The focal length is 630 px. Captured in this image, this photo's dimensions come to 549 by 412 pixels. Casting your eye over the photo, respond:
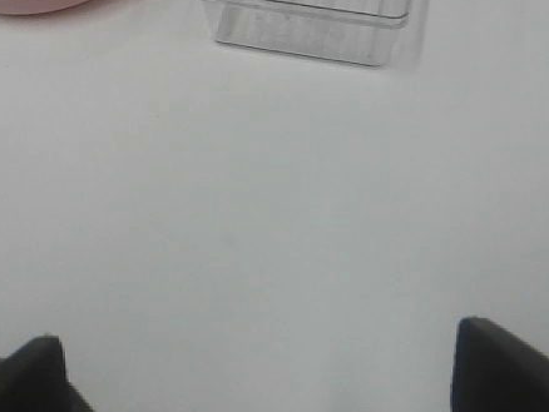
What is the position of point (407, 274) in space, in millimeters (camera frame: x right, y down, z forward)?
(75, 39, 359)

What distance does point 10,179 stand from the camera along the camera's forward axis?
1.268ft

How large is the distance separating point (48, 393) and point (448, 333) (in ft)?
0.90

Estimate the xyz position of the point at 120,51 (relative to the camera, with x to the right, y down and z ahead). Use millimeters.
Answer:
(-107, -107, 432)

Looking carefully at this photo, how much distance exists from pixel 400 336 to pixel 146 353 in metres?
0.14

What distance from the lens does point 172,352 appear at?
13.31 inches

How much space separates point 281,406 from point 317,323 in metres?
0.05

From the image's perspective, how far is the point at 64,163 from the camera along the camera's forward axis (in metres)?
0.39

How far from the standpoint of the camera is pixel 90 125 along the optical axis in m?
0.41

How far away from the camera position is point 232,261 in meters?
0.36

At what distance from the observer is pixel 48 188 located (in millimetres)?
383

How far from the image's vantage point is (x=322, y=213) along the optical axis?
0.38 m

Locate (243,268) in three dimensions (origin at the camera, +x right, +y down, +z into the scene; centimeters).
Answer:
(-1.8, 3.6, 36.0)

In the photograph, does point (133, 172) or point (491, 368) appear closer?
point (491, 368)

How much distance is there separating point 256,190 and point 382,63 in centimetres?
12.6

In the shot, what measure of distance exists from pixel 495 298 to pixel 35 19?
358 millimetres

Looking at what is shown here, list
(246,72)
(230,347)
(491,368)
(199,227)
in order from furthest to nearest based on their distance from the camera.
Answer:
(246,72), (199,227), (230,347), (491,368)

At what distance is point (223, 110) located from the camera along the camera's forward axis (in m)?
0.41

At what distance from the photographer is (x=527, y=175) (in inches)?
15.28

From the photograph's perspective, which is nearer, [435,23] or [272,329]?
[272,329]

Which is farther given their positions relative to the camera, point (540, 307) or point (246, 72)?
point (246, 72)

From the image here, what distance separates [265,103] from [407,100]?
0.09 metres

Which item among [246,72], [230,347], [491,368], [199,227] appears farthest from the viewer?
[246,72]
